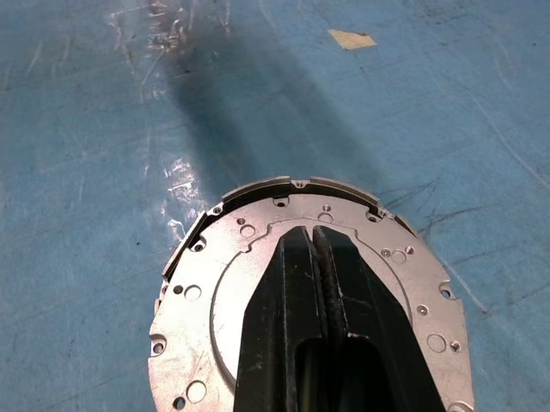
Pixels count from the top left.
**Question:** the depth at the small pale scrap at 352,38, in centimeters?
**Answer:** Approx. 23.9 cm

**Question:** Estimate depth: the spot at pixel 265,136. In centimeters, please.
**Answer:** Approx. 19.2 cm

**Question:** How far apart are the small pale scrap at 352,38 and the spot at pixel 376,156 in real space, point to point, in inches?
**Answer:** Approx. 4.3 in

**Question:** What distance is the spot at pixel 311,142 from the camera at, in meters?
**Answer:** Approx. 0.189 m

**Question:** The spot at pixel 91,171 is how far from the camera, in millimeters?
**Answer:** Approx. 180 mm

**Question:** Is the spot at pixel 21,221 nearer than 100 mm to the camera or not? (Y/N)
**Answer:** N

